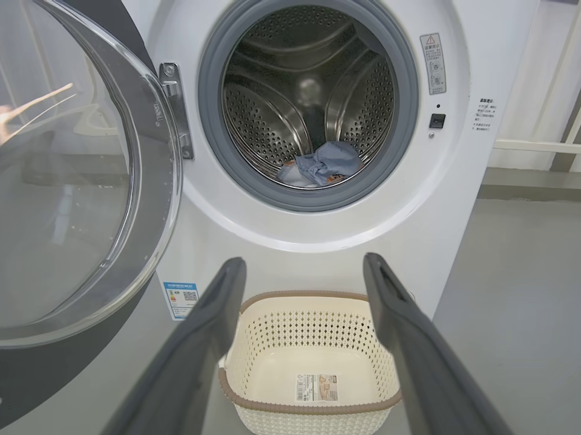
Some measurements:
Figure out whether point (496, 122) or point (303, 111) is nearer the camera.
Answer:
Point (496, 122).
What's nearer the camera in this picture, point (376, 28) or point (300, 350)?
Answer:
Point (376, 28).
How far does the camera sit from point (221, 248) in cm?
Answer:
About 53.3cm.
Kindly provide the distance between point (376, 28) and point (496, 122). In cm, please.
Answer:
About 21.8cm.
does the camera sit more than 100cm from point (184, 304)
Answer:
No.
What's the z-distance of point (534, 389) from the camera in cm?
Answer:
About 50.2cm.
